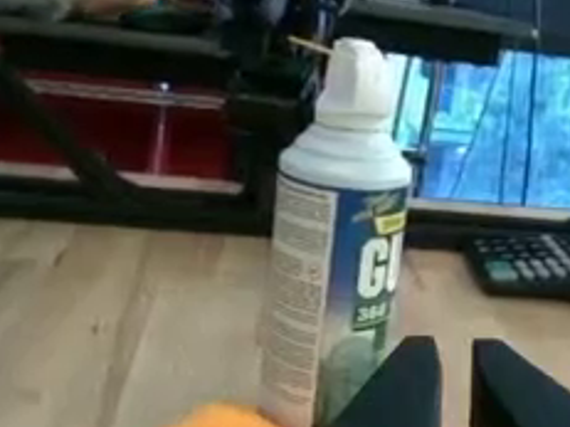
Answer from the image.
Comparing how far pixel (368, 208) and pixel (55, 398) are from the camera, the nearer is pixel (368, 208).
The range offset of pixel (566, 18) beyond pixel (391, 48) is 2302 millimetres.
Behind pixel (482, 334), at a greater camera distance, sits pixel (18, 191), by 184 millimetres.
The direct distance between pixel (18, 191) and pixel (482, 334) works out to 447 millimetres.
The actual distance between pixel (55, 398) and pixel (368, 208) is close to 221 millimetres.
